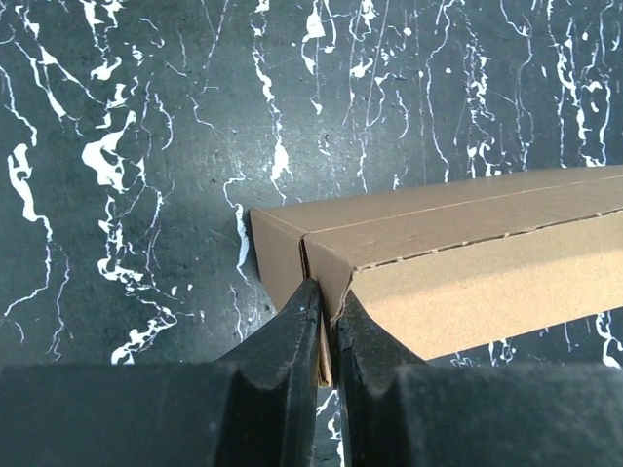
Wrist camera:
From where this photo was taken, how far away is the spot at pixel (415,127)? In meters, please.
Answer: 0.359 m
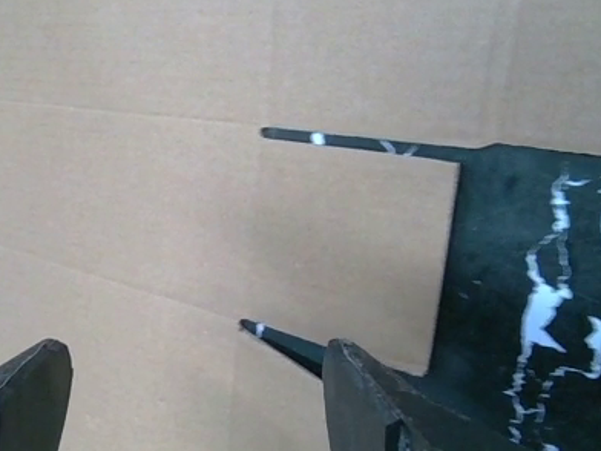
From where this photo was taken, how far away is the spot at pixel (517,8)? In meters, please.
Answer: 0.152 m
